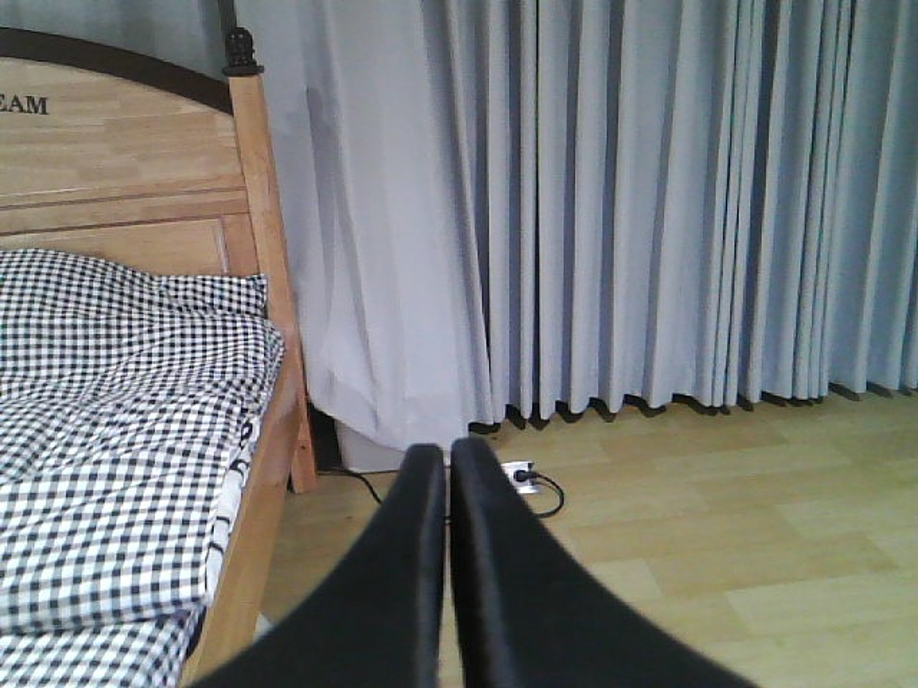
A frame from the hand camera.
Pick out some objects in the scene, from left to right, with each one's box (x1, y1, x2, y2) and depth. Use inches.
- wooden bed: [0, 29, 316, 682], 61.0 in
- black white checkered bedding: [0, 251, 283, 642], 44.8 in
- black white checkered bedding: [0, 608, 201, 688], 29.4 in
- white curtain: [238, 0, 918, 447], 73.7 in

